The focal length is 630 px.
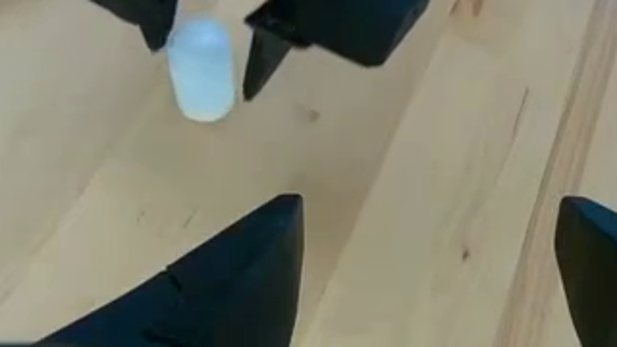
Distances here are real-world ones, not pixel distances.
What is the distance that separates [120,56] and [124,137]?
55 mm

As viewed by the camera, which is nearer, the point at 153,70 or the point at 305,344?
the point at 305,344

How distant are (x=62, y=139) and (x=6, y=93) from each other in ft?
0.15

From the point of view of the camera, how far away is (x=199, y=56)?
328 millimetres

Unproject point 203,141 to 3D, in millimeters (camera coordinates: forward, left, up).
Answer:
(368, 59, 19)

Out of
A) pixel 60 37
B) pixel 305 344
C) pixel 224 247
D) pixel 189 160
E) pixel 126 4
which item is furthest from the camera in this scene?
pixel 60 37

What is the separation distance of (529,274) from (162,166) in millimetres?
216

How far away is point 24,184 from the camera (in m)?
0.35

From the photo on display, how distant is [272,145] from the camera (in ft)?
1.22

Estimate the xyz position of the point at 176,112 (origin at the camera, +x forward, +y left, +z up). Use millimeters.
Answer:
(375, 76, 36)

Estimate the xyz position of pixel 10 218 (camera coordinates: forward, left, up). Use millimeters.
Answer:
(344, 153, -22)

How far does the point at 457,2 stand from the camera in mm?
424

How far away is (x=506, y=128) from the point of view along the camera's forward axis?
1.268 ft

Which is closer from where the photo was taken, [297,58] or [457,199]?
[457,199]

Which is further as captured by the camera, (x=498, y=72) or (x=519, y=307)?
(x=498, y=72)

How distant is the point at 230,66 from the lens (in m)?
0.35

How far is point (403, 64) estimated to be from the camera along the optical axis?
1.314 ft

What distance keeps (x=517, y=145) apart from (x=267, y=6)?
0.20 meters

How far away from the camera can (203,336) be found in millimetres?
68

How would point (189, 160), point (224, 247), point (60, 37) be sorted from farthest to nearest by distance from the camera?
point (60, 37) → point (189, 160) → point (224, 247)

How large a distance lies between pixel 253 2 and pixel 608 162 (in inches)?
9.97

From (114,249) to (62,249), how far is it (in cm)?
2.6

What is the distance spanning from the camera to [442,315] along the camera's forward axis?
0.34 m
